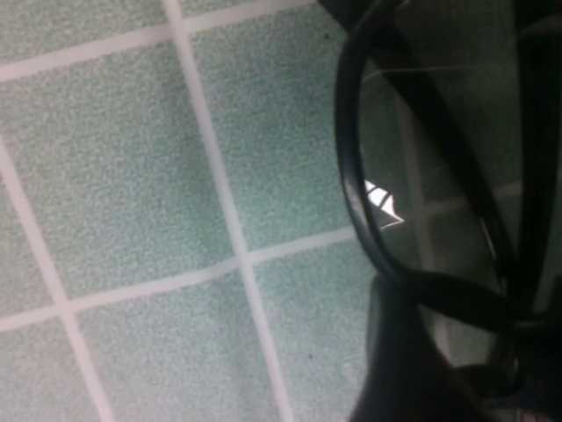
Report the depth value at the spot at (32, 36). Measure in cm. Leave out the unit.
9.9
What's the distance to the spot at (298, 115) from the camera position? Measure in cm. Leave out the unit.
10.9
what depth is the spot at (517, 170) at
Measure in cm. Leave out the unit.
11.1
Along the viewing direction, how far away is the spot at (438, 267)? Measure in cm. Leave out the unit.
11.7
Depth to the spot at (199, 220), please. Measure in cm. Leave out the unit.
11.3
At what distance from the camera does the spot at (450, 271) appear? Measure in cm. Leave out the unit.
11.8
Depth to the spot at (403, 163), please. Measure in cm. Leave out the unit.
11.0
